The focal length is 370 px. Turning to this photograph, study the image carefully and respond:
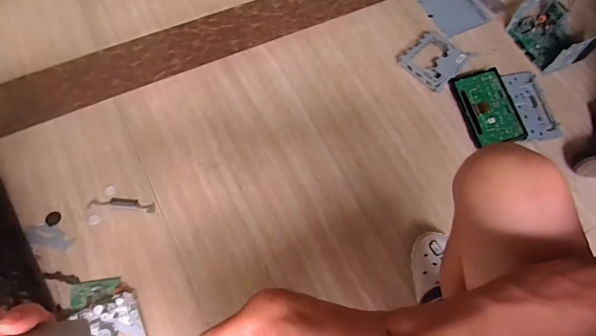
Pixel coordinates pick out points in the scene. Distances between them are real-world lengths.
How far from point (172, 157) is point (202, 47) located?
31.2 cm

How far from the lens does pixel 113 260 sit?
77.0 cm

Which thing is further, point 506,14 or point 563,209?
point 506,14

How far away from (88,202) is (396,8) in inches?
35.61

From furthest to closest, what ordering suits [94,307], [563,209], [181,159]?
[181,159] > [94,307] > [563,209]

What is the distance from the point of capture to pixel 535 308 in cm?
23.0

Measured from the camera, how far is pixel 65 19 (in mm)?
1032

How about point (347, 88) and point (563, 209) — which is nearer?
point (563, 209)

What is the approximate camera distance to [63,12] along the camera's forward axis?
1.04 meters

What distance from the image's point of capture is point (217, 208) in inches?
32.41

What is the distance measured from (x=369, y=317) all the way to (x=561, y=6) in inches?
42.67

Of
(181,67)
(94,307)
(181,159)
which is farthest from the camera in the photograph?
(181,67)

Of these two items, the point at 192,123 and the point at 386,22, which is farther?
the point at 386,22

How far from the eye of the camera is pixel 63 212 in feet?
2.68

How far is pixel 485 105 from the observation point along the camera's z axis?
2.843 ft

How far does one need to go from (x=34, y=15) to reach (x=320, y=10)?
0.72m

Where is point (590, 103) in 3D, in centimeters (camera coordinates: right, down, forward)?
(75.5, -16.7, 89.9)

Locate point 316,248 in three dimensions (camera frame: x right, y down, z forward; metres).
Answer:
(0.041, 0.172, 0.778)

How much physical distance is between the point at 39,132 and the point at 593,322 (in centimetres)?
104.3

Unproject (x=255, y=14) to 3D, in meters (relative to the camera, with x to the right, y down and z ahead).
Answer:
(-0.110, -0.410, 1.051)

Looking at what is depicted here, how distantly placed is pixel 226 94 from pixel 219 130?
0.10 m

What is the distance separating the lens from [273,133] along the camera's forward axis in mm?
894

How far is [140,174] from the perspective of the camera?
85.7 centimetres
